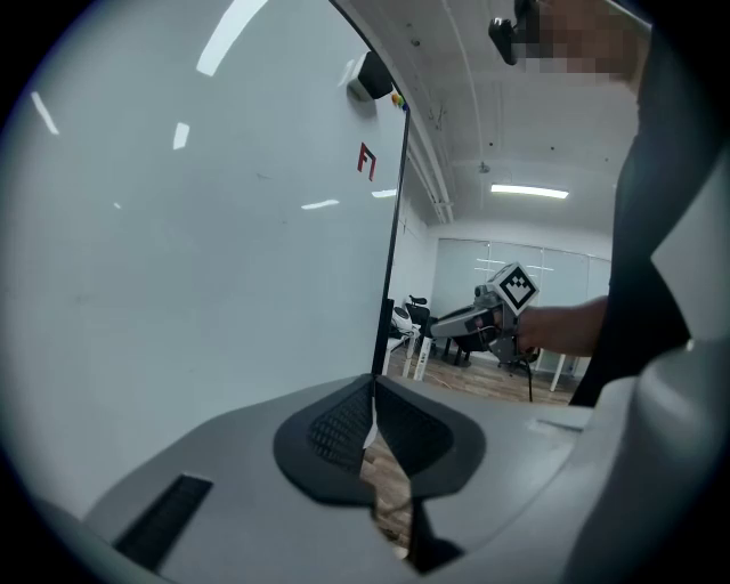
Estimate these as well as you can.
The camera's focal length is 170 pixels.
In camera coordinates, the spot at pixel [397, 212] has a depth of 0.39 metres.
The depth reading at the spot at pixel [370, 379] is 0.10 metres.
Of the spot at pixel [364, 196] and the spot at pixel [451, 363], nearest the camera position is the spot at pixel [364, 196].
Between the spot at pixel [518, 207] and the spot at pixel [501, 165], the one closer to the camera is the spot at pixel [501, 165].
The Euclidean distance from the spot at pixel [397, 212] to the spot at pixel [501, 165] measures 3.62 metres.
